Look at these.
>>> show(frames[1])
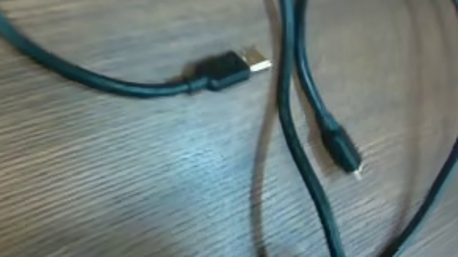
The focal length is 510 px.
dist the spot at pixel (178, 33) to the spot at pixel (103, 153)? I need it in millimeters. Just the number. 64
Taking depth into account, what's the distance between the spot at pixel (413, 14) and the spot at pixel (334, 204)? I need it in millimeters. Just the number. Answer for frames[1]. 139
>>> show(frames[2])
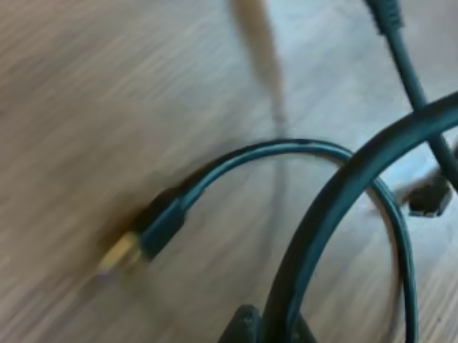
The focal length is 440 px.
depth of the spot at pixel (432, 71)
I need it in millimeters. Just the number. 224
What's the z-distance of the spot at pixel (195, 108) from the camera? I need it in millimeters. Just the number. 157
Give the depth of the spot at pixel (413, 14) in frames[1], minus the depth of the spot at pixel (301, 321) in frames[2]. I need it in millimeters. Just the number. 251
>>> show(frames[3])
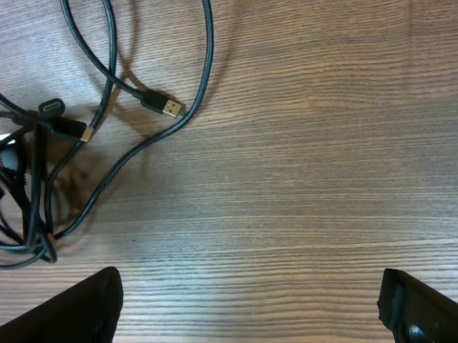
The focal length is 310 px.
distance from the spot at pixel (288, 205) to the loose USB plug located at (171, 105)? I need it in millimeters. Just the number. 134
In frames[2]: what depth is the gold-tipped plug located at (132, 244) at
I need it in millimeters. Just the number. 140
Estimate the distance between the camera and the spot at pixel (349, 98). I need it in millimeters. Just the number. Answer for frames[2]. 194
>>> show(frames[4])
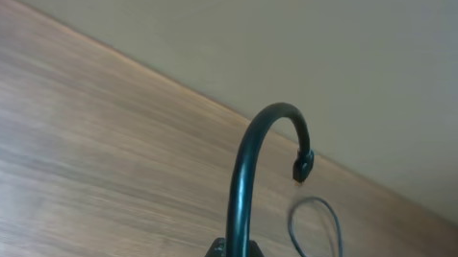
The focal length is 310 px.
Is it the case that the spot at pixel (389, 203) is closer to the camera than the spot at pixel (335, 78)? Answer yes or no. no
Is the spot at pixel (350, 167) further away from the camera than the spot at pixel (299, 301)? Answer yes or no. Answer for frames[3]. no
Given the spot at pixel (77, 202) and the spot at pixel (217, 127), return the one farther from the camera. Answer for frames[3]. spot at pixel (77, 202)
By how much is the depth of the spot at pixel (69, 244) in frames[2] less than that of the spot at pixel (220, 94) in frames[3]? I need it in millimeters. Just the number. 123
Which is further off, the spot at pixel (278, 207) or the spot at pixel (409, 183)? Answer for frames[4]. spot at pixel (409, 183)
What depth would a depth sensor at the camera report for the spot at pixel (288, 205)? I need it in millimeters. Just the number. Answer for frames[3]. 271
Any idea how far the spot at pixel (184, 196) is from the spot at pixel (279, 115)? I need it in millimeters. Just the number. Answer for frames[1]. 67
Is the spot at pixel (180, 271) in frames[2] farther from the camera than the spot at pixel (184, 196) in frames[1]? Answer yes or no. no
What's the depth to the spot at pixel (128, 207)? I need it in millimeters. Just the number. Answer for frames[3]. 312
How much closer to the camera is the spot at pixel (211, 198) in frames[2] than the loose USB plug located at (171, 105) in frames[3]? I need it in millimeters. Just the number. 111
